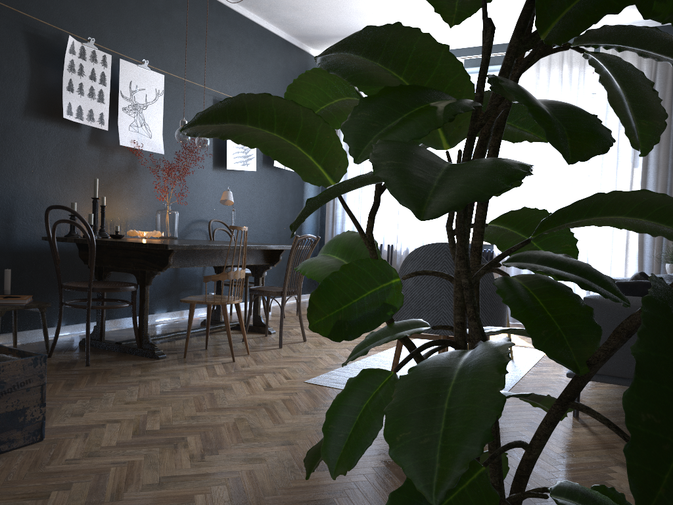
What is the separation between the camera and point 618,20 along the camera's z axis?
5590 millimetres

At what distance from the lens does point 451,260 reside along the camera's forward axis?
2798 millimetres

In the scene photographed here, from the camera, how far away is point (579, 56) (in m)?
5.71

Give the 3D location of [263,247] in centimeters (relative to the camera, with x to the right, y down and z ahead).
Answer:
(-52, -10, 416)

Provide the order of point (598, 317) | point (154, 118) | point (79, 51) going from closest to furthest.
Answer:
point (598, 317) < point (79, 51) < point (154, 118)

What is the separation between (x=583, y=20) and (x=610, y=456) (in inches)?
83.1

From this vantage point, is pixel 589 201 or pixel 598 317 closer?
pixel 589 201

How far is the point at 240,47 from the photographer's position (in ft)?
18.9

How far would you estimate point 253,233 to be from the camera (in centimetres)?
613

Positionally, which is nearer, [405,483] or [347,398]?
[405,483]

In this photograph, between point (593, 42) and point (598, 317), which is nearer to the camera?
point (593, 42)

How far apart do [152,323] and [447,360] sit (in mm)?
4676

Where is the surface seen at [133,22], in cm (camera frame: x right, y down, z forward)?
(-160, -188, 457)

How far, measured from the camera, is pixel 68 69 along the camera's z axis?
3990mm

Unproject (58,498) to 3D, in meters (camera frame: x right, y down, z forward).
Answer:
(-0.83, 0.71, 1.73)

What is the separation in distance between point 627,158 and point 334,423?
5.71 meters

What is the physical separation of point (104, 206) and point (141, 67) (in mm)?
1226

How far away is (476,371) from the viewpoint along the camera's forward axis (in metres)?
0.49

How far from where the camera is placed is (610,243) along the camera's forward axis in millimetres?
5606

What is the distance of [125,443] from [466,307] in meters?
1.90

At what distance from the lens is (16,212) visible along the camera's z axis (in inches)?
151

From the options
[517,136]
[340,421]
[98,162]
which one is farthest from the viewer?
[98,162]

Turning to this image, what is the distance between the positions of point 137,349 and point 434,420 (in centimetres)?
350
